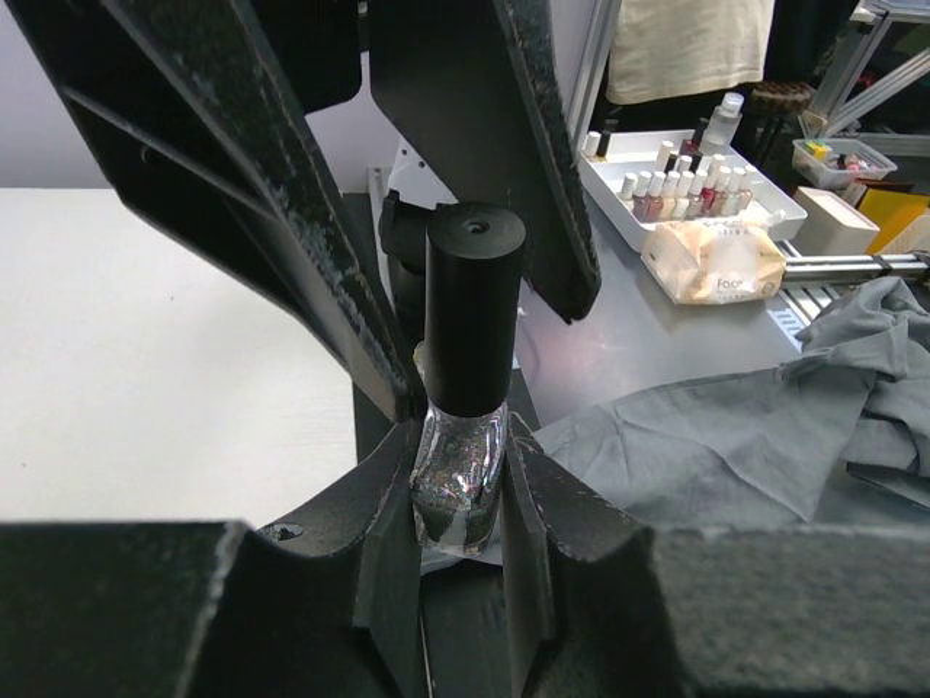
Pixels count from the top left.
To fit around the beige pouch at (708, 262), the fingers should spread 96 mm.
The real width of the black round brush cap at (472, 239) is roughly 14 mm.
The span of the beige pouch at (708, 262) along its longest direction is 156 mm.
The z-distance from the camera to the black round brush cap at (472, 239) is 82 mm.
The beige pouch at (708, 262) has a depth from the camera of 653 mm.
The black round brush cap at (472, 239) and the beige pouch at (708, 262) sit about 642 mm from each other.
